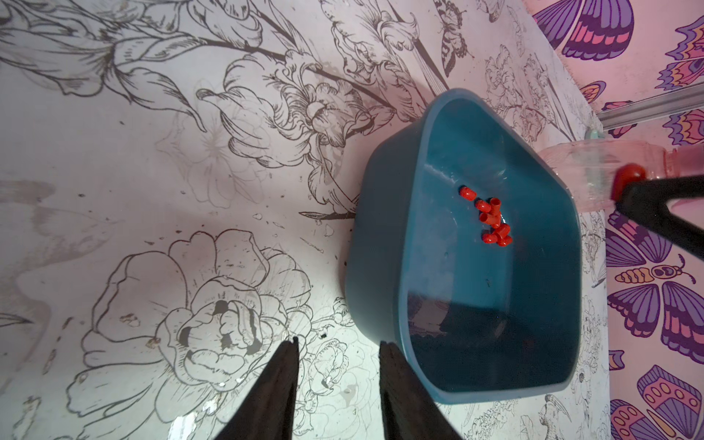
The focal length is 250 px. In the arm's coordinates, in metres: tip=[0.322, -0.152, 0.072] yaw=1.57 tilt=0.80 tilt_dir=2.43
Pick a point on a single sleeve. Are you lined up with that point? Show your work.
Single sleeve: at (629, 177)
Going straight down, the gripper lands at: (281, 317)
Error right in the image ≈ 0.345 m
Error up in the image ≈ 0.104 m
Image right, in the arm's axes = (cos(yaw), sin(yaw)) = (cos(1.57), sin(1.57)) = (0.001, 1.000)
Image up, in the arm's axes = (-sin(yaw), cos(yaw)) = (-1.000, 0.001)
Move = error right × image right + error up × image up = 0.345 × (0.001, 1.000) + 0.104 × (-1.000, 0.001) = (-0.104, 0.345) m
Goal = tip + move = (0.322, -0.152) + (-0.104, 0.345) = (0.218, 0.193) m
Distance to move = √((-0.104)² + 0.345²) = 0.360 m
Lined up (within 0.02 m)? 0.360 ≥ 0.02, so no
